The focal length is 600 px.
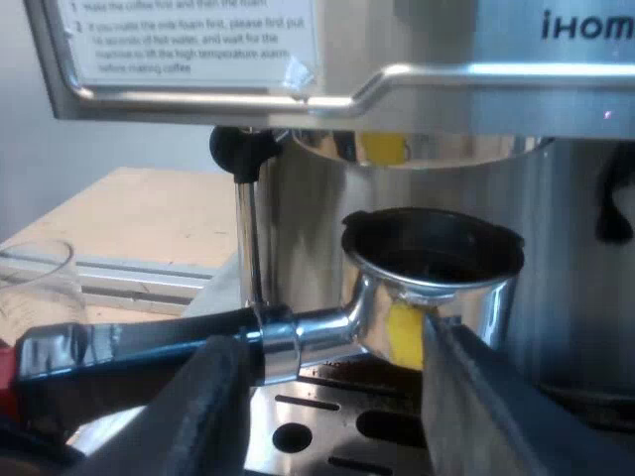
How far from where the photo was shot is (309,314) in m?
0.21

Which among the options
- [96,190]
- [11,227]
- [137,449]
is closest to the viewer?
[137,449]

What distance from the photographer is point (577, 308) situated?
11.14 inches

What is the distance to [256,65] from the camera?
155 mm

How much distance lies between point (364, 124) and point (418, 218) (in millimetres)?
85

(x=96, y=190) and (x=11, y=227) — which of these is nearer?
(x=96, y=190)

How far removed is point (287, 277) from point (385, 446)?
9.7 centimetres

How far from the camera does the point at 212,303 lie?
404 mm

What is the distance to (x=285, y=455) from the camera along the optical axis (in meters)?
0.28

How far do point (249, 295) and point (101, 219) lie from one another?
39.1 centimetres

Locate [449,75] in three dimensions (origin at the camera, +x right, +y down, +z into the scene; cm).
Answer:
(2.9, -4.1, 14.3)

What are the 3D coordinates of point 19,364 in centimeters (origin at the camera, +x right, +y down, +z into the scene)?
(-8.9, 3.3, 17.7)

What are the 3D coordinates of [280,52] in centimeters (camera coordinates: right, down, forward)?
(-1.1, -4.9, 15.1)

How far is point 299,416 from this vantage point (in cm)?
29.9

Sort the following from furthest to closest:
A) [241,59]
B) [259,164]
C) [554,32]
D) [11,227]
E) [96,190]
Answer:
[11,227]
[96,190]
[259,164]
[241,59]
[554,32]

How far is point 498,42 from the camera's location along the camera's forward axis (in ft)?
0.45

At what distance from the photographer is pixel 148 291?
0.48 meters

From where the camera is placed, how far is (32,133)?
79.9cm

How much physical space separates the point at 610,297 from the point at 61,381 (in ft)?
0.75

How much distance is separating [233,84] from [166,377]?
91 millimetres

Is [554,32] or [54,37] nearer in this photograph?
[554,32]

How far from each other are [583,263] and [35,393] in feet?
0.74
